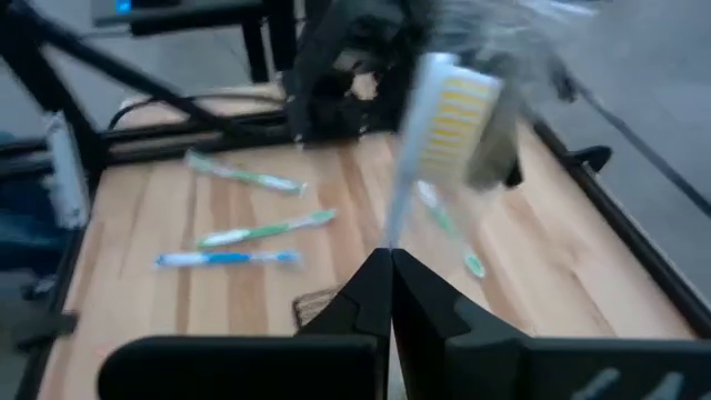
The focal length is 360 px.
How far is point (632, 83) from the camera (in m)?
2.311
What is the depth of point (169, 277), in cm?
44.8
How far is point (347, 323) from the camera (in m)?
0.063
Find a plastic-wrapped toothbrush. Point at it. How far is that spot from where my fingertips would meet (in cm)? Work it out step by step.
Where the fingertips would meet: pixel (390, 263), depth ≈ 10.9 cm
Plastic-wrapped toothbrush: pixel (201, 162), depth ≈ 56.0 cm
Forward = object depth − fingertip depth = 56.0 − 10.9 = 45.1 cm
Right of the fingertips ≈ -25.0 cm
Down from the fingertips ≈ -7.9 cm
Distance = √(forward² + right² + down²) = √(45.1² + (-25.0)² + (-7.9)²) = 52.2 cm
